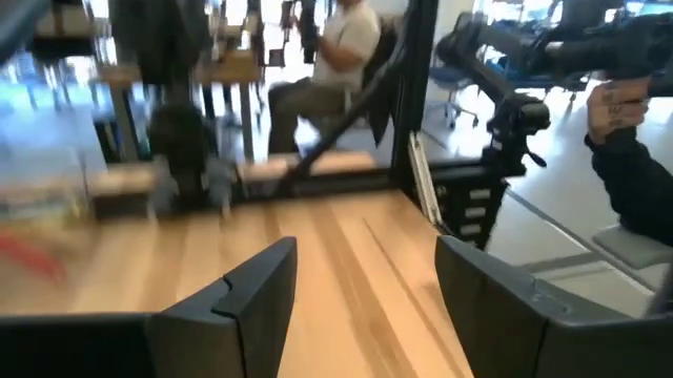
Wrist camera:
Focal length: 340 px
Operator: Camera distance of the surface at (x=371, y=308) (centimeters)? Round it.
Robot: roughly 38 cm
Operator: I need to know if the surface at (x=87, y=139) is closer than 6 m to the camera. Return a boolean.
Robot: true
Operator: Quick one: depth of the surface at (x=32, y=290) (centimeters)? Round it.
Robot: roughly 37 cm
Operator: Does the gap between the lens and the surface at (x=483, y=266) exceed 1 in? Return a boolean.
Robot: true
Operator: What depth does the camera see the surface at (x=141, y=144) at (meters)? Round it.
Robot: roughly 1.86 m
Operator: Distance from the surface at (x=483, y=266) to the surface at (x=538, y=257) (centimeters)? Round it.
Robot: roughly 206 cm
